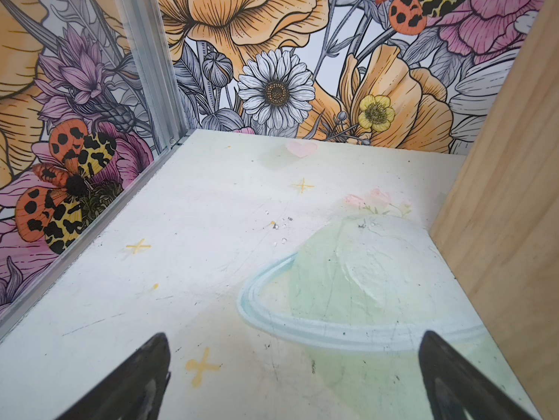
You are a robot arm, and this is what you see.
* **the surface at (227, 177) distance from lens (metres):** 0.349
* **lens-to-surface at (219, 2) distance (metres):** 0.360
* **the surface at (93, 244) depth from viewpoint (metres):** 0.268
